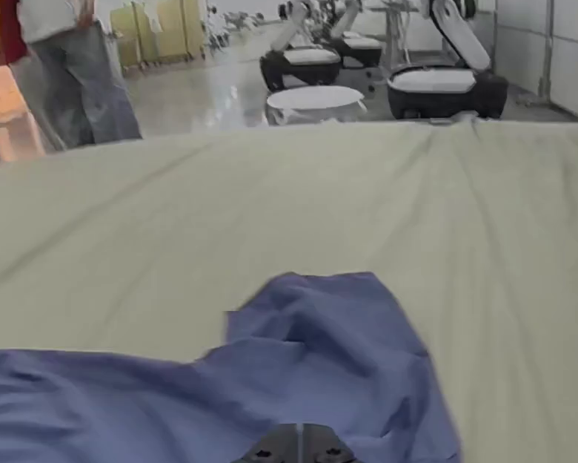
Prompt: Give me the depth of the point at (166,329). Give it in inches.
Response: ~14.6 in.

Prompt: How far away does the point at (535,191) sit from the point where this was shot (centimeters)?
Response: ~55.2 cm.

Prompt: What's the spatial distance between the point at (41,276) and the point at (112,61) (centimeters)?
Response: ~145.8 cm.

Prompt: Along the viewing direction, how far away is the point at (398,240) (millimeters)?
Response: ~467 mm.

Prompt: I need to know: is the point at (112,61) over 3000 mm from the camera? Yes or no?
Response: No.

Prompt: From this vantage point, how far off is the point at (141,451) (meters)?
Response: ~0.248 m.

